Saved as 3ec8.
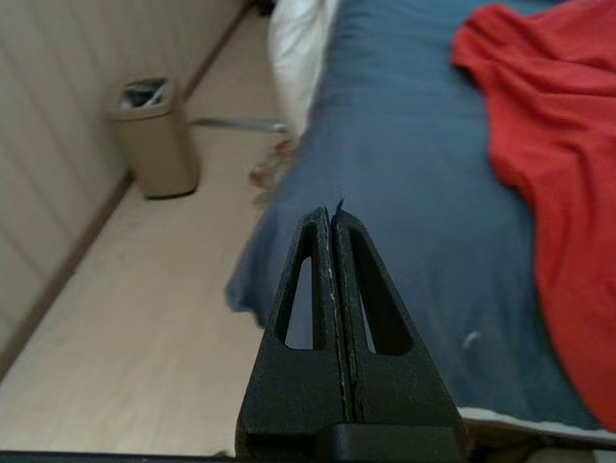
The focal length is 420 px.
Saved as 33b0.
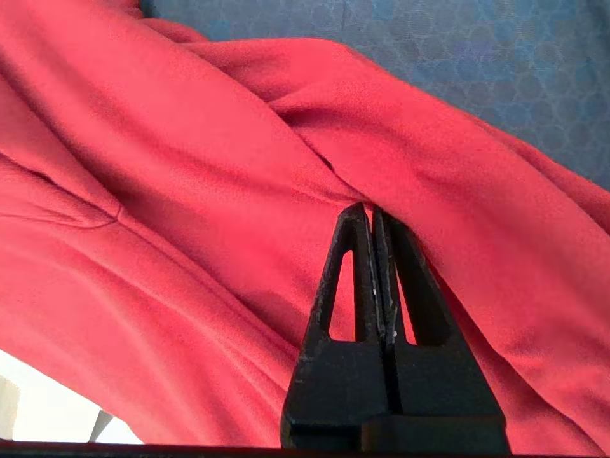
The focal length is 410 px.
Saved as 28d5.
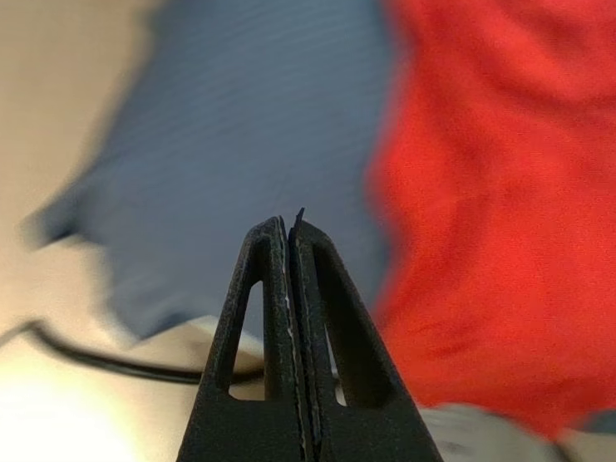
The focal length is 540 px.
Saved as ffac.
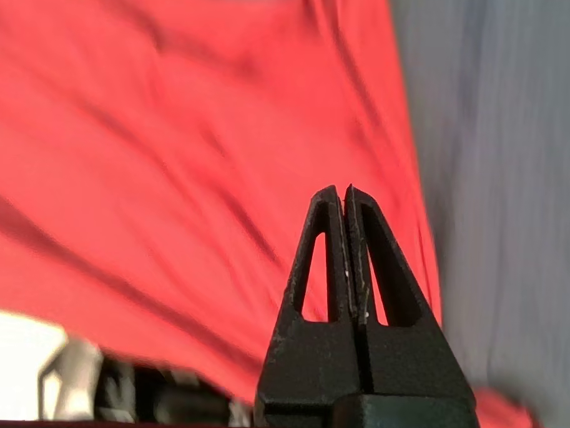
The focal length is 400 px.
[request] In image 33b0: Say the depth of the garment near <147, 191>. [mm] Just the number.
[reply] 153
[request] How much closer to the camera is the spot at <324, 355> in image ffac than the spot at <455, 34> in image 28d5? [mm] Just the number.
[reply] 313
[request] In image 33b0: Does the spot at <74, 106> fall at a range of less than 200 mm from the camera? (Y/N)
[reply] Y
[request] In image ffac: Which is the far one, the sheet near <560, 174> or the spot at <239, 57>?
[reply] spot at <239, 57>
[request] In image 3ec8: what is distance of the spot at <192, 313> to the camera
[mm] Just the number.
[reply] 1031
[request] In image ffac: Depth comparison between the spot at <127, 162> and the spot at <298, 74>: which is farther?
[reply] spot at <127, 162>
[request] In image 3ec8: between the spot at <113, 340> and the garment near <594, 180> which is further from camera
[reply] spot at <113, 340>
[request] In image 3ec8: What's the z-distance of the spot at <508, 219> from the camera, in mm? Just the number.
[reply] 336
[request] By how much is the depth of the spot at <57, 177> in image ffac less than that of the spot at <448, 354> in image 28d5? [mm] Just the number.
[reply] 166
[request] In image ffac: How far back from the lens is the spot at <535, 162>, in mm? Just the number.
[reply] 187
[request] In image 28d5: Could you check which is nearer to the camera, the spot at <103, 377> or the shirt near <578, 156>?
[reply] shirt near <578, 156>
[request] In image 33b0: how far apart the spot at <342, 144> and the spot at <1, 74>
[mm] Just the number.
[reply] 137
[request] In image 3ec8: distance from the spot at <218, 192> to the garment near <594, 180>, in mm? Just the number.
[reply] 1081
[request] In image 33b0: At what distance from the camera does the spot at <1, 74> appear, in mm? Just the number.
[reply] 163
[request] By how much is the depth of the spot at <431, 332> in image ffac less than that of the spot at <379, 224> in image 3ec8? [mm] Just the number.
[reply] 247
